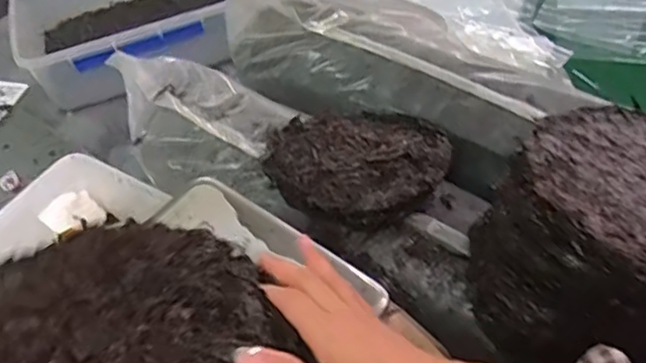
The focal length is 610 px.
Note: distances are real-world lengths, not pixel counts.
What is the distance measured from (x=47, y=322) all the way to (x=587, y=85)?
178.4 centimetres

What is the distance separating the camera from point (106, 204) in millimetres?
891

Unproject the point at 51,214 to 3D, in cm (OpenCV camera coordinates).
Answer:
(-37.2, 4.5, 85.6)

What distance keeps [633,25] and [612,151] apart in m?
1.77

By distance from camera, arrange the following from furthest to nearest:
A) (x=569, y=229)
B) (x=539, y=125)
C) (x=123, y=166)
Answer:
1. (x=123, y=166)
2. (x=539, y=125)
3. (x=569, y=229)

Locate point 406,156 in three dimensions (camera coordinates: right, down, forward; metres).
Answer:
(0.093, -0.027, 0.668)

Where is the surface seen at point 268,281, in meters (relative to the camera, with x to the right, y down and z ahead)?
(-0.038, 0.070, 0.427)

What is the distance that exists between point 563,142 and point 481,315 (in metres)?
0.17

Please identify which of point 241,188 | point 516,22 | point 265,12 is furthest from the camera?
point 516,22

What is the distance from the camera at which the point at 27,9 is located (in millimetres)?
1258

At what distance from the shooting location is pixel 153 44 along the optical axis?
3.722ft

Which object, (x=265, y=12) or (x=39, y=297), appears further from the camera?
(x=265, y=12)

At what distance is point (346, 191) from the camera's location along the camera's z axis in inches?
25.34

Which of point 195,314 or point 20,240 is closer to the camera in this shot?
point 195,314

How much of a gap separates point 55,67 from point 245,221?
29.74 inches

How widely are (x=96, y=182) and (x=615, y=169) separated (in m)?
0.69

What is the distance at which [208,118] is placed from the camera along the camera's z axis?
0.79m

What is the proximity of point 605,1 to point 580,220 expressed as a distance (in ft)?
6.60

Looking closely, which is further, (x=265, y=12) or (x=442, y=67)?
(x=265, y=12)

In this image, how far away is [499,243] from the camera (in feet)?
1.78

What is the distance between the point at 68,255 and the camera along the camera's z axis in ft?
1.39

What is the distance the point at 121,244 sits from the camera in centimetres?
43.6

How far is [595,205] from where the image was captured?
1.563ft
